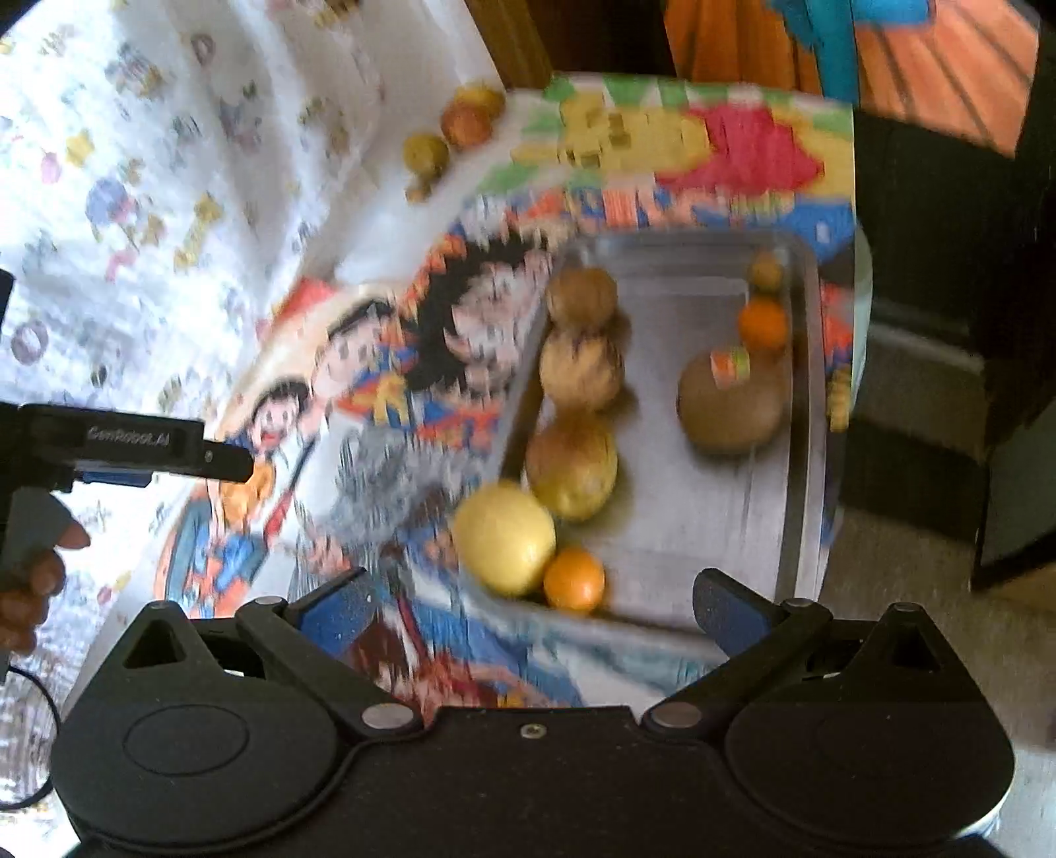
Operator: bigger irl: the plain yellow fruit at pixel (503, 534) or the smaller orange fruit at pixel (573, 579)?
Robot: the plain yellow fruit
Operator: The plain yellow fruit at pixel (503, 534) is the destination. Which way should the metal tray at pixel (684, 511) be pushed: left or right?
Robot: left
